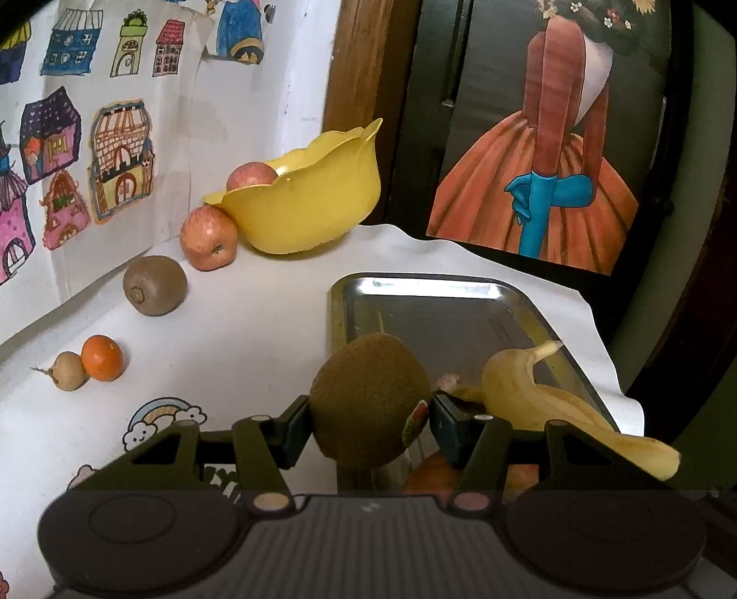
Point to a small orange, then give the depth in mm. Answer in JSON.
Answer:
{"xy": [102, 358], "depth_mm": 176}

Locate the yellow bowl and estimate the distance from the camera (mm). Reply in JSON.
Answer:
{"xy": [313, 208], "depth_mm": 310}

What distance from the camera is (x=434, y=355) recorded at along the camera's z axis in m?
0.272

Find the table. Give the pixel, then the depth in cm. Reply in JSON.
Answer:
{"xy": [258, 323], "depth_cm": 27.7}

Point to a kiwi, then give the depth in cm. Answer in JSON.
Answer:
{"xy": [370, 400], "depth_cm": 12.8}

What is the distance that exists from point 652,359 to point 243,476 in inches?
42.53

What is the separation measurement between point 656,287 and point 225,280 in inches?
43.42

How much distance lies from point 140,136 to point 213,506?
32.3 centimetres

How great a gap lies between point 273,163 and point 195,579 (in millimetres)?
487

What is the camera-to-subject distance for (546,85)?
55.9 cm

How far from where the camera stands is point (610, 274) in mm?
834

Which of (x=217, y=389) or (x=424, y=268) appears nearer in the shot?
(x=217, y=389)

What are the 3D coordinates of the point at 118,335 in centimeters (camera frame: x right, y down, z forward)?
(-21.0, 1.3, 22.7)

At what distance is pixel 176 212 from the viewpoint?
1.039 feet

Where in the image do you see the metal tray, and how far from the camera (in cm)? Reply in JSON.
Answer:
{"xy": [461, 295], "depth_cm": 35.2}

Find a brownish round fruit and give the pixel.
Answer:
(69, 371)

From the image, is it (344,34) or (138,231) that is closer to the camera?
(138,231)

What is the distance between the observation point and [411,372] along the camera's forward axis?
142 mm

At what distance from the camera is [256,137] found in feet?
1.375

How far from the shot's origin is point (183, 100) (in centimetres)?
26.0

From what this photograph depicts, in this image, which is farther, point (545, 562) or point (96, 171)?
point (96, 171)

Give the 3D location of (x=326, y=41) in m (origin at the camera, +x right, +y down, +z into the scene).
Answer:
(-0.068, -0.427, 0.393)

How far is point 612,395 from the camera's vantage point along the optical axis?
25.3 centimetres
